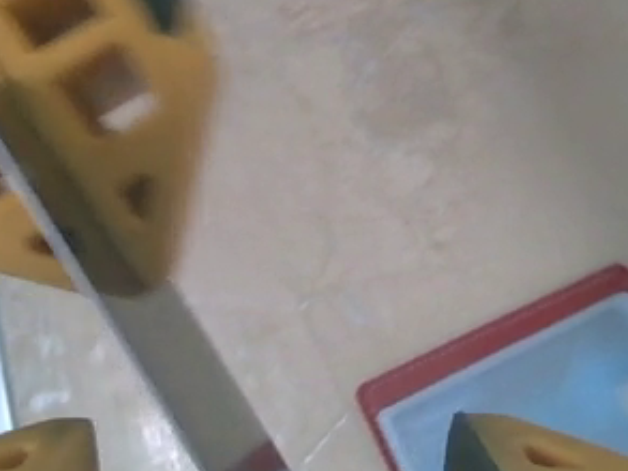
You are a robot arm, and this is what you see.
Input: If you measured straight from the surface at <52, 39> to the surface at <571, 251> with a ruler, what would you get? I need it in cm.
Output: Estimated: 23.8 centimeters.
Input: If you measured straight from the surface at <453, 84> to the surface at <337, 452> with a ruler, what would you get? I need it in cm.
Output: Estimated: 15.1 centimeters.
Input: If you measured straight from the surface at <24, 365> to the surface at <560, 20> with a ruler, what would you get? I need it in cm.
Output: Estimated: 26.2 centimeters.
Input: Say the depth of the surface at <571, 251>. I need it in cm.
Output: Around 31.0 centimeters.
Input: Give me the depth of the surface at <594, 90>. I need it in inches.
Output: The surface at <594, 90> sits about 12.9 inches away.
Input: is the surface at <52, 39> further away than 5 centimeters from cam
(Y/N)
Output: Y.
